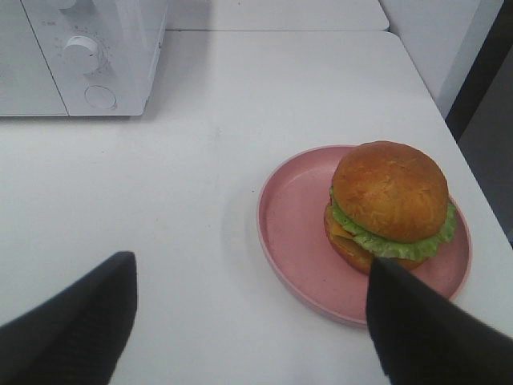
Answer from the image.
Q1. What is the lateral distance, with direction, from the gripper tips to the burger @ (389, 204) in centimeters?
A1. 11.5 centimetres right

Q2. Along the gripper's pointing direction, would the burger @ (389, 204) lie beyond a 44 centimetres advance? Return a boolean.
A2. false

Q3. Determine whether the pink plate @ (296, 232) is positioned to the right of the gripper in the frame. Return a boolean.
A3. true

Q4. Tell me how much farther the gripper must advance to line up with the pink plate @ (296, 232). In centimeters, please.
A4. 26.6 centimetres

